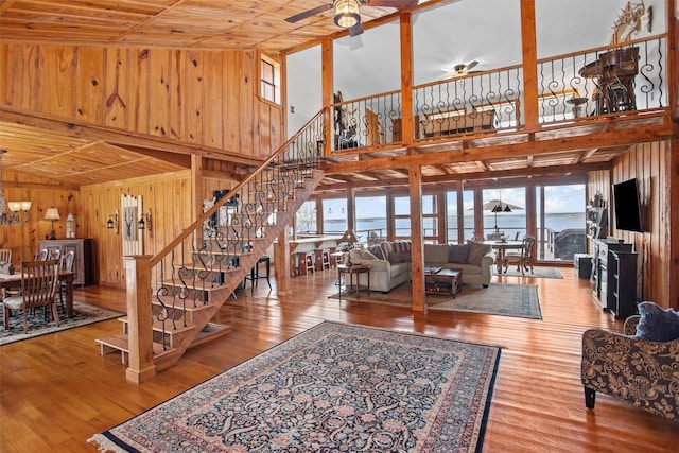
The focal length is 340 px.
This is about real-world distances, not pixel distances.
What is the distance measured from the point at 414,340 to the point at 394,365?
0.76 meters

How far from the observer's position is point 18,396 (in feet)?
9.62

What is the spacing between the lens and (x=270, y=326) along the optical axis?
15.7ft

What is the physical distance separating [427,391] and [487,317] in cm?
256

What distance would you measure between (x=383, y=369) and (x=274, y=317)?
7.86ft

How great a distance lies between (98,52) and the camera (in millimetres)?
4340

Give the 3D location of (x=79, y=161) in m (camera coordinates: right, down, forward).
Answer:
(-4.53, -1.13, 5.95)

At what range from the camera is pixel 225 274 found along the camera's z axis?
171 inches

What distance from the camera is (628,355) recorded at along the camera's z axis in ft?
7.89

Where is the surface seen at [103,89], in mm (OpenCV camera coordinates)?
(-3027, -1755, 4387)

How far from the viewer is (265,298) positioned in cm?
650

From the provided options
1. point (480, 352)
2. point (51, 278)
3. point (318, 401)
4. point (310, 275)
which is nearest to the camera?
point (318, 401)

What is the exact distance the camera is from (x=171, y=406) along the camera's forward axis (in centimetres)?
271

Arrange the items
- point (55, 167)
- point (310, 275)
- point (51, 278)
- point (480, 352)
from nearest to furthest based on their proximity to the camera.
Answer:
point (480, 352) < point (51, 278) < point (55, 167) < point (310, 275)

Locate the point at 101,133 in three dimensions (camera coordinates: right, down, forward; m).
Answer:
(-3.07, -1.20, 4.41)

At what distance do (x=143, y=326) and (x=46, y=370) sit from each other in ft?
4.12

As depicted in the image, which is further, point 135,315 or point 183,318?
point 183,318

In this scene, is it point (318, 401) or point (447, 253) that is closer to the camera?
point (318, 401)

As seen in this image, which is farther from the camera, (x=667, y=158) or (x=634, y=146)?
(x=634, y=146)

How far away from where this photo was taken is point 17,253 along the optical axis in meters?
7.39

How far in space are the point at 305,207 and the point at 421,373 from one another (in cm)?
981

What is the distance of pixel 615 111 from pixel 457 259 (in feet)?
12.8

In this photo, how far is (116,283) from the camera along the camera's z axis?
25.1ft
